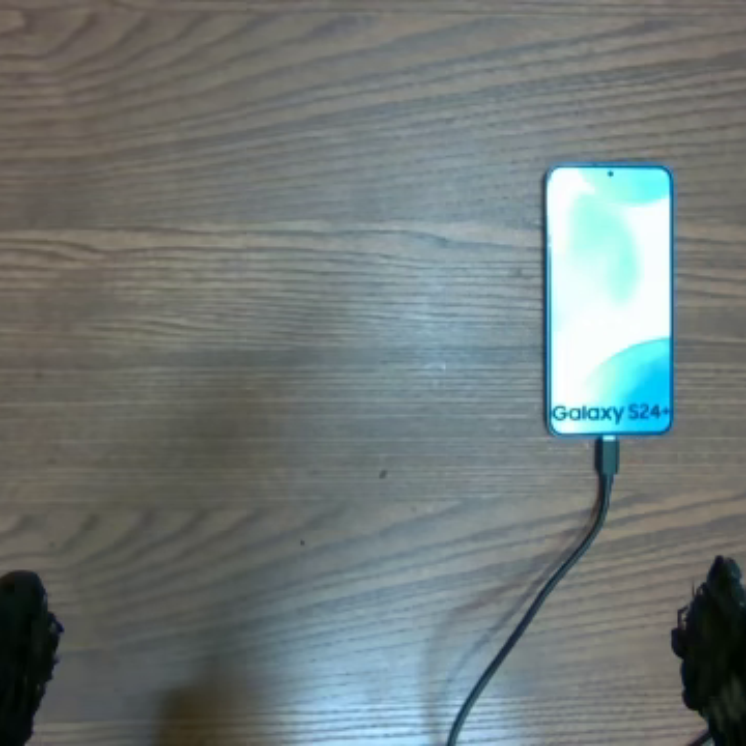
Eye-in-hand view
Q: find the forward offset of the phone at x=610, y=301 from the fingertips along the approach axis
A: Approx. 0.303 m
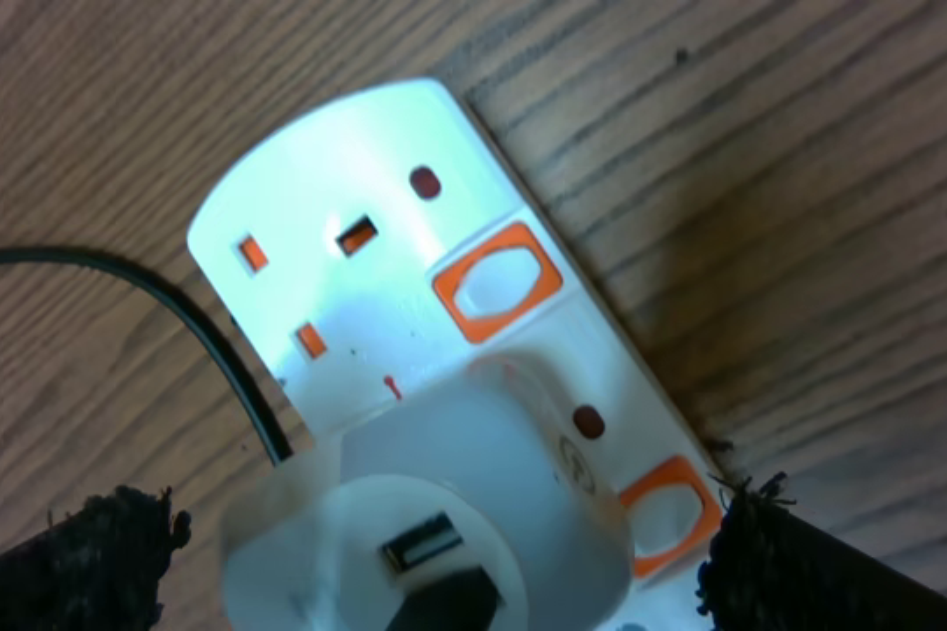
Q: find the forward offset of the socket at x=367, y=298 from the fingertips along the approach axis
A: Approx. 0.033 m
